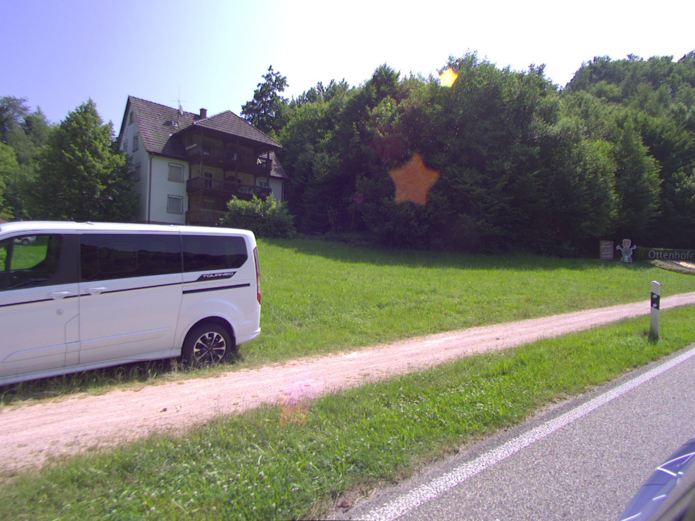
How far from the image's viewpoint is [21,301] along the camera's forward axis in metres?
4.60

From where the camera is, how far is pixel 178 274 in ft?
18.8

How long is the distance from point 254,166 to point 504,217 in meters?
23.0

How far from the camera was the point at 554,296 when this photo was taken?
47.5ft

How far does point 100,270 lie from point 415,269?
18017mm

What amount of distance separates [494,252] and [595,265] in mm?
6434

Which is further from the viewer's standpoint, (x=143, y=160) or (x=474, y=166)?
(x=143, y=160)

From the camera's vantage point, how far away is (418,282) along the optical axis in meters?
16.7

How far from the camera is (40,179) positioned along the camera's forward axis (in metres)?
33.9

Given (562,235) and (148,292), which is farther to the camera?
(562,235)

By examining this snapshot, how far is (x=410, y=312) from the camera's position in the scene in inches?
407

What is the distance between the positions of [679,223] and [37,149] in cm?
5578

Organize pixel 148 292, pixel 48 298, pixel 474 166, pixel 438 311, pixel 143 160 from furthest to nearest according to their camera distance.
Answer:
pixel 143 160 > pixel 474 166 > pixel 438 311 > pixel 148 292 > pixel 48 298

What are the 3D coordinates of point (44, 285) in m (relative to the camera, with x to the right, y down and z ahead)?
(-3.47, 0.27, 4.75)

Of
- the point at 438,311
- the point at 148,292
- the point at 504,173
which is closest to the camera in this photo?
the point at 148,292

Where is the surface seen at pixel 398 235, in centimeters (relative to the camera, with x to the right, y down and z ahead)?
(367, -172, 3187)

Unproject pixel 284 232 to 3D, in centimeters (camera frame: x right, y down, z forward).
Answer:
(-515, -221, 3489)

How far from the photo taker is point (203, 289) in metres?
5.87

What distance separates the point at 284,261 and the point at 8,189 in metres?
44.2

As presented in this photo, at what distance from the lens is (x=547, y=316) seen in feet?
37.4

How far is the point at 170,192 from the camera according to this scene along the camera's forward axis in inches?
1487

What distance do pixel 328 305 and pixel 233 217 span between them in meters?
26.0
